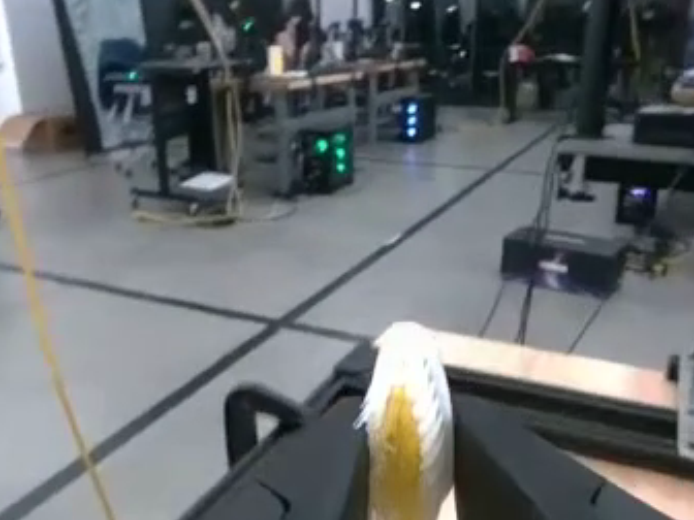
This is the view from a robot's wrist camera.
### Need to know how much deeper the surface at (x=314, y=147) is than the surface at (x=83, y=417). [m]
~2.75 m

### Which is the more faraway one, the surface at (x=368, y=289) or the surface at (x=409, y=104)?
the surface at (x=409, y=104)

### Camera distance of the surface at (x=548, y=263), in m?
~3.12 m

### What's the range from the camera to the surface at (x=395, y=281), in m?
~3.23 m

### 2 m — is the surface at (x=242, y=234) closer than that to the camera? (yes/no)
no

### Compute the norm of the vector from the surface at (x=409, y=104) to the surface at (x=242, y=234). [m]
~2.84 m

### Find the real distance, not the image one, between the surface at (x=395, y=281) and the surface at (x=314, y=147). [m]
~1.92 m

